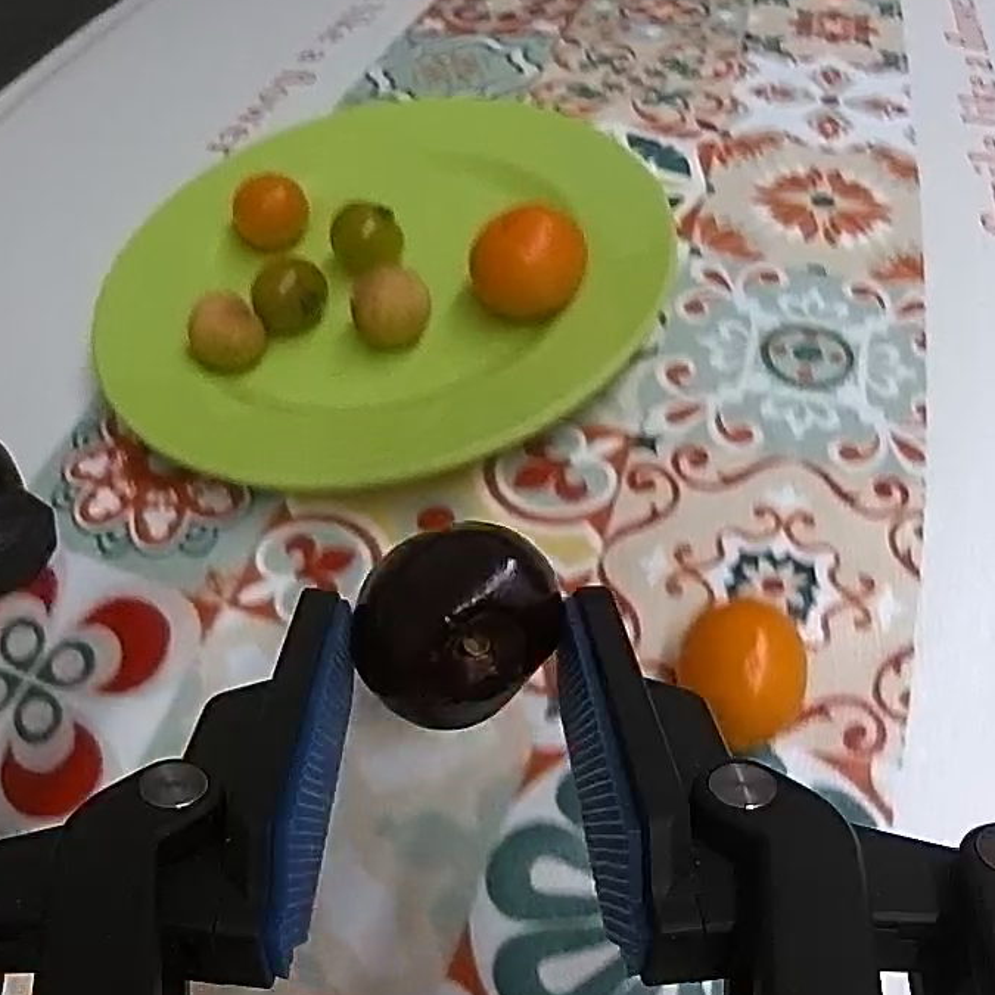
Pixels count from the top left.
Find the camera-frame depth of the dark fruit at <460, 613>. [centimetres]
That's 11.3 cm.

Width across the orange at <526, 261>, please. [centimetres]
3.8 cm, roughly.

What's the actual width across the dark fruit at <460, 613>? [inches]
1.1 in wide.

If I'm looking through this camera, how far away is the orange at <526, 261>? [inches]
11.6 in.

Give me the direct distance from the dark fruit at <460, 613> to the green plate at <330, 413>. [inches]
The distance is about 7.3 in.

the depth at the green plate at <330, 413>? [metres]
It's about 0.294 m away.

